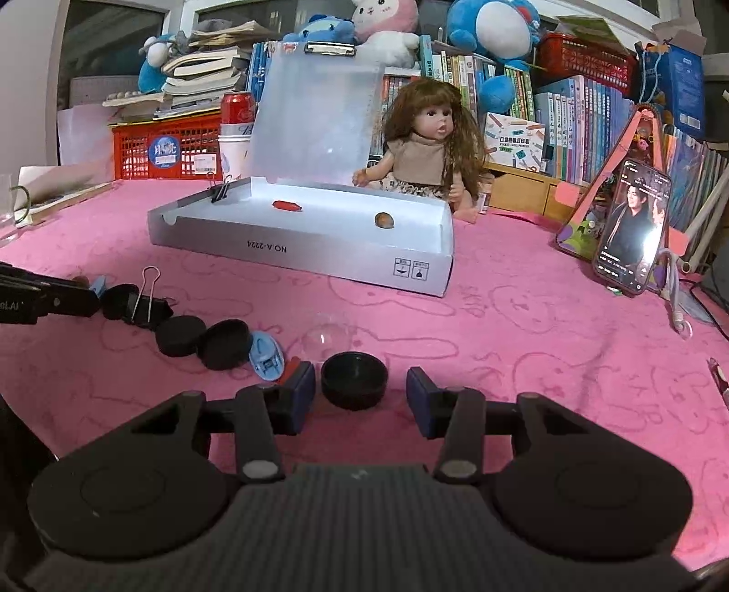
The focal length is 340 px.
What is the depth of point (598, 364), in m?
0.201
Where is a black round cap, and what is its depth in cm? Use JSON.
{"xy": [353, 377], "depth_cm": 15.8}
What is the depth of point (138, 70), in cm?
65.0
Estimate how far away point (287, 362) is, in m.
0.184
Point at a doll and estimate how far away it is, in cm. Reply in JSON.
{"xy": [433, 157], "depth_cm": 51.8}
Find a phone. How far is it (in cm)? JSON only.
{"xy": [634, 229], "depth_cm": 31.2}
